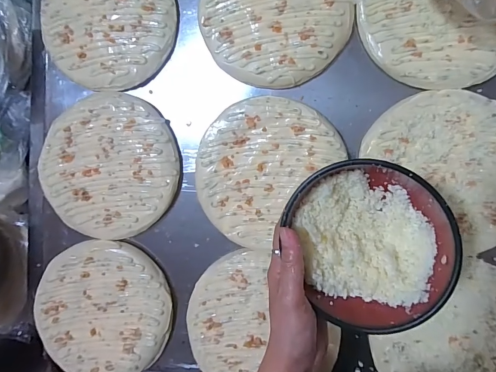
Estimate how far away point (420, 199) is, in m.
0.264
